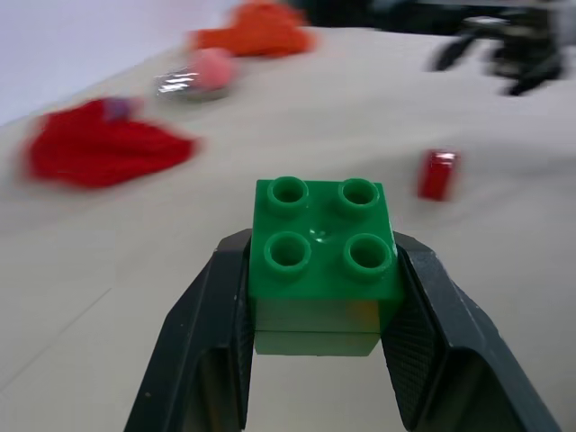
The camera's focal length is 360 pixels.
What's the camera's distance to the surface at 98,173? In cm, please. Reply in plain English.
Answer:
The surface at 98,173 appears at a camera distance of 39 centimeters.
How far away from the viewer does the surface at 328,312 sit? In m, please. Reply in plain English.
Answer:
The range from the camera to the surface at 328,312 is 0.08 meters.
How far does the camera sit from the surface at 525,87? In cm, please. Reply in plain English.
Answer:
From the viewpoint of this photo, the surface at 525,87 is 34 centimeters away.
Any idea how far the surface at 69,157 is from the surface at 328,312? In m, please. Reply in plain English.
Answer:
In the real scene, the surface at 69,157 and the surface at 328,312 are separated by 0.41 meters, point to point.
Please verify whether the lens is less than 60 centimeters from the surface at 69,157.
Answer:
yes
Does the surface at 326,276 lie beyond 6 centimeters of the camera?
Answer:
yes
